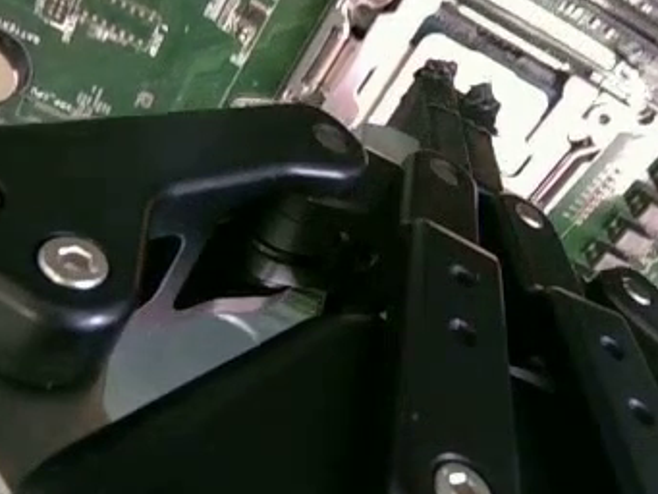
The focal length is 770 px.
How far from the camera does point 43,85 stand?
0.210 m

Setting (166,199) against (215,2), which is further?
(215,2)

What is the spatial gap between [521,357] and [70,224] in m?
0.058

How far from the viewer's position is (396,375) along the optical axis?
74 mm

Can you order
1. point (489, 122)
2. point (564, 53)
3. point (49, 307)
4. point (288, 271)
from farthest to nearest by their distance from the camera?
point (564, 53) > point (489, 122) > point (288, 271) > point (49, 307)

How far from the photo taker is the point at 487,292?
92 mm

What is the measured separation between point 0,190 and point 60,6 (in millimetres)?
135

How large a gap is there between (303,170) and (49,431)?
48mm

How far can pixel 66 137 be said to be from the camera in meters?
0.089

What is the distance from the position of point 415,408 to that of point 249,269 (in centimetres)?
4.6

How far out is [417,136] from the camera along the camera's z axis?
13.8cm

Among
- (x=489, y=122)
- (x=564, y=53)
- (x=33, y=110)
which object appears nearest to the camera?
(x=489, y=122)

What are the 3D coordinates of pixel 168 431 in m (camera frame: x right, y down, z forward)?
(-0.013, 0.015, 0.067)

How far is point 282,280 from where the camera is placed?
0.111 metres

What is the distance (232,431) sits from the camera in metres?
0.069

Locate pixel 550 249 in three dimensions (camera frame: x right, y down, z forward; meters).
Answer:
(0.034, 0.000, 0.117)

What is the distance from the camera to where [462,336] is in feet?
0.276

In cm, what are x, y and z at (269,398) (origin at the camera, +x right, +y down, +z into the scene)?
(-0.5, 1.4, 7.4)

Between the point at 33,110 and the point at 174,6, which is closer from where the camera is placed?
the point at 174,6

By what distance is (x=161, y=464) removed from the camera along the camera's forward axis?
0.064 meters

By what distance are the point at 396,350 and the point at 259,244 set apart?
0.123ft

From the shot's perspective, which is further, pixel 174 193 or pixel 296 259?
pixel 296 259

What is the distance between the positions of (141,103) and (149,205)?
0.440 feet
